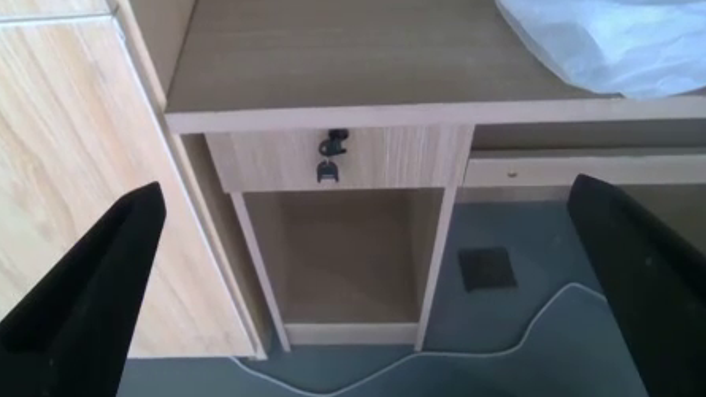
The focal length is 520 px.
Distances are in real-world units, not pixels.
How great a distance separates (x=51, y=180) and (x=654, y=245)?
62.8 centimetres

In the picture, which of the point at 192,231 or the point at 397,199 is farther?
the point at 397,199

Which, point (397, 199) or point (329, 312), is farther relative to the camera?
point (397, 199)

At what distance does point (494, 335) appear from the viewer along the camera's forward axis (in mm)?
1105

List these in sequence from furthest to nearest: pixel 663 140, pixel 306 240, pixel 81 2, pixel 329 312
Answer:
pixel 306 240, pixel 329 312, pixel 663 140, pixel 81 2

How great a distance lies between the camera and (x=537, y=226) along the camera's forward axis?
48.83 inches

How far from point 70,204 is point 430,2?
49.8cm

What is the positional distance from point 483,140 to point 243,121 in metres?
0.274

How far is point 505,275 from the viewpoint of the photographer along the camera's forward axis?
1152 mm

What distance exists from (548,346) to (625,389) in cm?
15.7

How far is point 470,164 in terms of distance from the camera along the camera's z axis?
1.994 ft

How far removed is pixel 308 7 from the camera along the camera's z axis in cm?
62.8

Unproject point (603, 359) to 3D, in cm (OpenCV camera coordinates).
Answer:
(50.5, 32.8, 108.2)

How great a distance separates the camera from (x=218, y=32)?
59.7 cm

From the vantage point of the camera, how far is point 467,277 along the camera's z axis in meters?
1.145

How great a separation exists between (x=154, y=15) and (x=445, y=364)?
0.854 meters

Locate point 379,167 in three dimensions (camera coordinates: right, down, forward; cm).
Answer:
(2.8, -3.5, 60.1)

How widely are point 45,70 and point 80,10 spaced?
0.081m

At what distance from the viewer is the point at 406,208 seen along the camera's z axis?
1139 mm

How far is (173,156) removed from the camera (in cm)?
55.8

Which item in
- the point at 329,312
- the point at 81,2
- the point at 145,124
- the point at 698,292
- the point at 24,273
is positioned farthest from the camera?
the point at 329,312

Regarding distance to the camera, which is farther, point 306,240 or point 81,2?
point 306,240

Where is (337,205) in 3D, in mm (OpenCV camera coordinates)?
(-40, 17, 1149)
